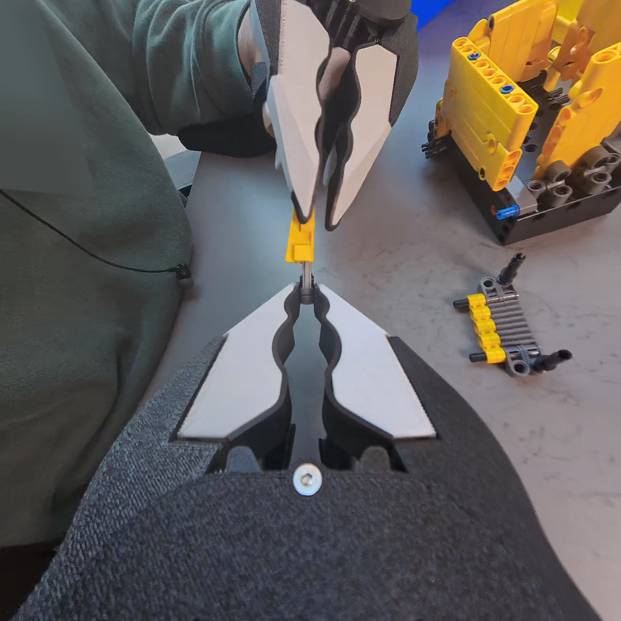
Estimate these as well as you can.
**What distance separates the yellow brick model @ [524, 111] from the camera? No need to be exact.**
About 111 millimetres.

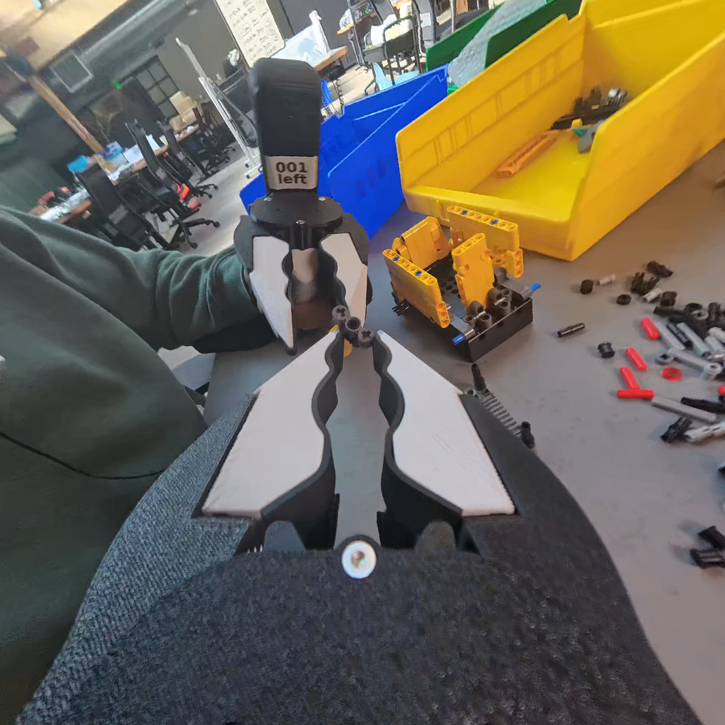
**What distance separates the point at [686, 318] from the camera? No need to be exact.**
About 183 millimetres.

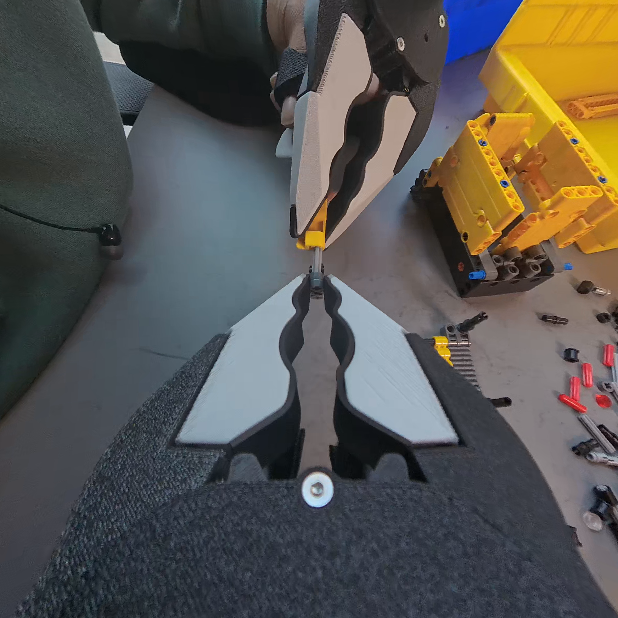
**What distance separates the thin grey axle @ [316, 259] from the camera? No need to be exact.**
About 146 millimetres.

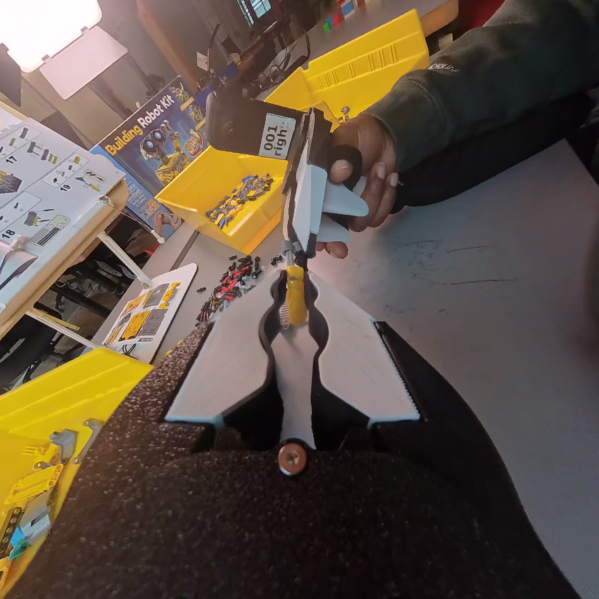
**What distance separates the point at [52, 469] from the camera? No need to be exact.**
About 301 millimetres.

